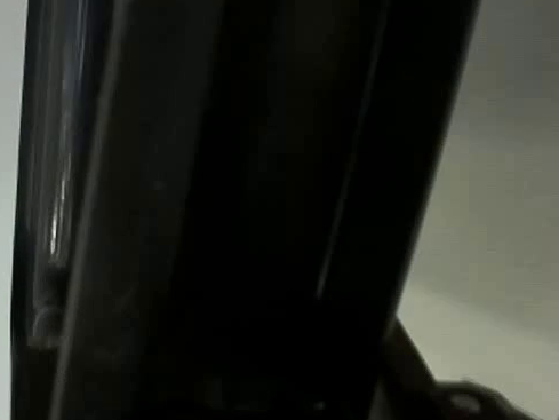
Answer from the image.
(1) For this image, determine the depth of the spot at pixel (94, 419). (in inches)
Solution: Around 5.2 in.
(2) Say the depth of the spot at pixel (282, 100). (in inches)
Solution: Around 5.5 in.
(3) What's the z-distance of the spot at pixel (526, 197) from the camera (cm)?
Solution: Around 45.4 cm.
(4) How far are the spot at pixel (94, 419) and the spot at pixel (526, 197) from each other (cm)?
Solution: Around 35.9 cm.
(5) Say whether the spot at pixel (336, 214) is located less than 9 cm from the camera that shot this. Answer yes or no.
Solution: No.
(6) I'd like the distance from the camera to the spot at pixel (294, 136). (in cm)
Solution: Around 14.2 cm.
